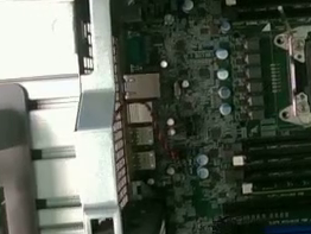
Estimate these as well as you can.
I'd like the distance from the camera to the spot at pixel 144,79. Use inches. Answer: 12.8
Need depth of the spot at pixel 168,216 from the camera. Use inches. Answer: 14.1
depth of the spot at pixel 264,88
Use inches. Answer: 13.6
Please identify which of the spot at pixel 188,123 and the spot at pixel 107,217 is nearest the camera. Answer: spot at pixel 107,217
